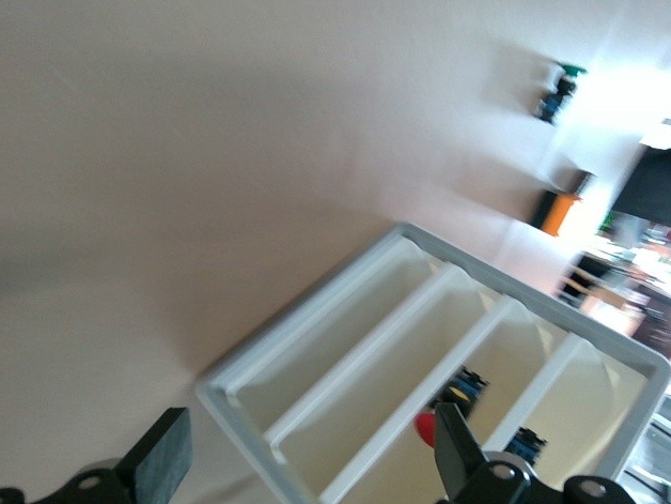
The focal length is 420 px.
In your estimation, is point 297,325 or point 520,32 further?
point 520,32

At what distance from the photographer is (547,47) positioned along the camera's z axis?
0.54 metres

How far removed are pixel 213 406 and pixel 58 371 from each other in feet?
0.44

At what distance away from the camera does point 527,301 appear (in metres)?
0.40

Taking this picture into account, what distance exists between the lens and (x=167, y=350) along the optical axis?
0.34m

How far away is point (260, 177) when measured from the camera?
322 mm

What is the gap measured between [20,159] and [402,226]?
1.154 feet

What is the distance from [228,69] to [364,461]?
0.949ft

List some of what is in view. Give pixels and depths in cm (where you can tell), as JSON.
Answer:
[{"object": "table", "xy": [187, 158], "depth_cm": 27.5}, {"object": "white cabinet", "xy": [316, 350]}, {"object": "green button", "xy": [558, 90], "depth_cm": 60.9}]

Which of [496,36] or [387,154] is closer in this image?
[387,154]

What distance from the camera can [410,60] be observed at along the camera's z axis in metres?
0.37

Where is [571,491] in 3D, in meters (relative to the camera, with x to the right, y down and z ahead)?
(0.055, 0.056, 0.094)

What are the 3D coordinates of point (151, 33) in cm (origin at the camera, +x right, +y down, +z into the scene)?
(-10.0, -11.8, 22.6)

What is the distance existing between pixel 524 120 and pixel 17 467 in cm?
67.5

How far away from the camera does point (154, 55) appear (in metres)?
0.23

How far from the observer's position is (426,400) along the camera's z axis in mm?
337

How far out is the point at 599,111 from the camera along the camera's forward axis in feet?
2.66

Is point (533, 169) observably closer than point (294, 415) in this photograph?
No
